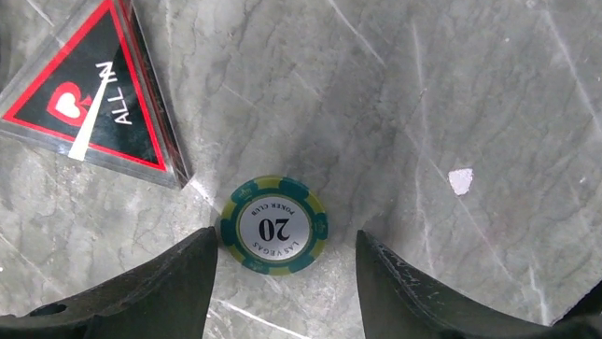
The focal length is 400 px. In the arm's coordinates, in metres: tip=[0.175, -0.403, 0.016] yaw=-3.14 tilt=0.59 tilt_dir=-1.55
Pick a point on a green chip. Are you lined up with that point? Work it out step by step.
Green chip: at (273, 222)
Where the gripper would land: (284, 239)
Gap right in the picture ≈ -0.003 m
Gap up in the picture ≈ 0.007 m
Picture right, in the arm's axes = (cos(yaw), sin(yaw)) = (cos(-3.14), sin(-3.14)) = (-1.000, -0.002)
Picture up, in the arm's axes = (-sin(yaw), cos(yaw)) = (0.002, -1.000)
Move = gap right × picture right + gap up × picture up = -0.003 × (-1.000, -0.002) + 0.007 × (0.002, -1.000) = (0.003, -0.007) m
New position = tip + move = (0.175, -0.403) + (0.003, -0.007) = (0.178, -0.410) m
Length of the move = √(0.003² + (-0.007)²) = 0.008 m
Lined up (within 0.02 m)? 0.008 < 0.02, so yes
